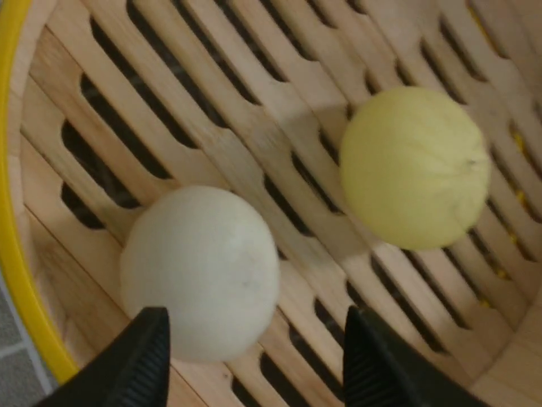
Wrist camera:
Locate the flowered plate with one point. Not found
Estimate how far from the lens the yellow bun is. 6.3 inches
